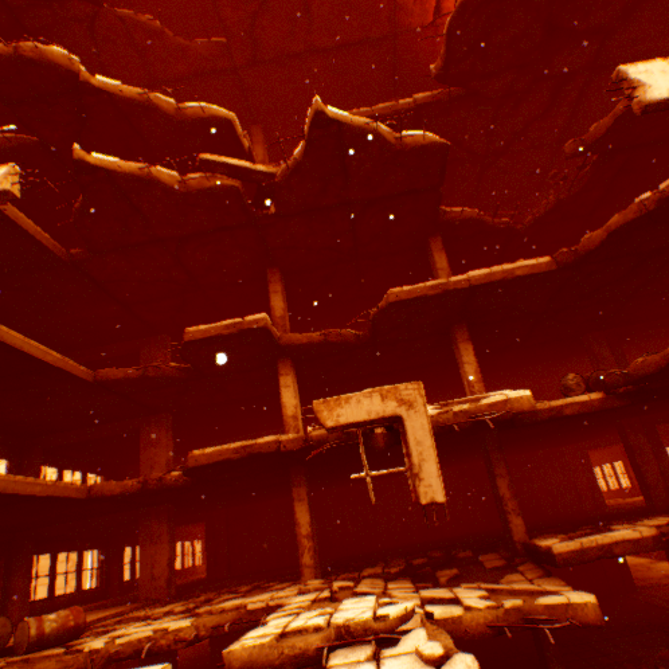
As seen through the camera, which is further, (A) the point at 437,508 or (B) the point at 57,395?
(A) the point at 437,508

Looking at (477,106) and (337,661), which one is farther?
(477,106)

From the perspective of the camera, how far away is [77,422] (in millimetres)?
14420

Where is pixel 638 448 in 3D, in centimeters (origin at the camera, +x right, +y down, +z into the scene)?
(931, 349, 1243)

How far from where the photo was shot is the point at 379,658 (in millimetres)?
4149

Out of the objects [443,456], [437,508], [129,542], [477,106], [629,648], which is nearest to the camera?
[629,648]

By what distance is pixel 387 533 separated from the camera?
664 inches

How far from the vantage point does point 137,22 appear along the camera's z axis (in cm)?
1273

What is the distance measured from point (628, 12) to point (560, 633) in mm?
16987

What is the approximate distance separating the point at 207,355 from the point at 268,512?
950cm

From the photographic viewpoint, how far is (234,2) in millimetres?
12586

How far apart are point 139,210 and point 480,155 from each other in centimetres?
1074

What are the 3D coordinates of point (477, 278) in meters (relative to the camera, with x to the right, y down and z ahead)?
(3.42, -1.28, 10.13)

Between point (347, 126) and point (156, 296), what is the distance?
318 inches

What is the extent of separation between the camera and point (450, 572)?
30.1ft

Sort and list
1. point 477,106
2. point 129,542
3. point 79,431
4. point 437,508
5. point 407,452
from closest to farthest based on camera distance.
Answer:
1. point 407,452
2. point 477,106
3. point 79,431
4. point 437,508
5. point 129,542

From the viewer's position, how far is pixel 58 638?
23.9 ft

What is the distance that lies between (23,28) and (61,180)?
3.78m

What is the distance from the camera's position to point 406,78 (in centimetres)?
1515

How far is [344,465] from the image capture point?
12330 mm

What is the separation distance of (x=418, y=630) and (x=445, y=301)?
24.9ft

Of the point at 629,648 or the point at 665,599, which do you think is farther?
the point at 665,599

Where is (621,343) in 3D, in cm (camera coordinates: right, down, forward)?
(1087, 37, 1571)
